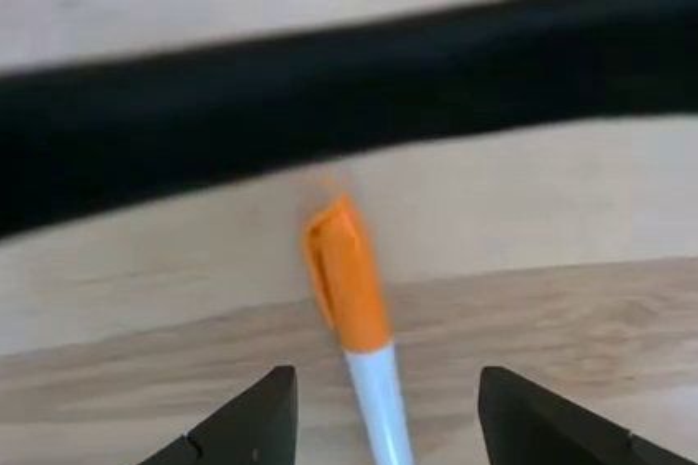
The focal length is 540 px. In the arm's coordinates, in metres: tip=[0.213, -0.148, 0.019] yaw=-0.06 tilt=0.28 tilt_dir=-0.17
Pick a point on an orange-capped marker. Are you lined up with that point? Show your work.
Orange-capped marker: at (358, 337)
Where the gripper would land: (362, 349)
Gap right in the image ≈ 0.000 m
Gap up in the image ≈ 0.003 m
Image right, in the arm's axes = (cos(yaw), sin(yaw)) = (cos(-0.06), sin(-0.06)) = (0.998, -0.060)
Image up, in the arm's axes = (-sin(yaw), cos(yaw)) = (0.060, 0.998)
Move = gap right * image right + gap up * image up = 0.000 * (0.998, -0.060) + 0.003 * (0.060, 0.998) = (0.000, 0.003) m
Goal = tip + move = (0.213, -0.148) + (0.000, 0.003) = (0.213, -0.145) m
Distance to move = sqrt(0.000^2 + 0.003^2) = 0.003 m
Lined up (within 0.02 m)? 0.003 < 0.02, so yes
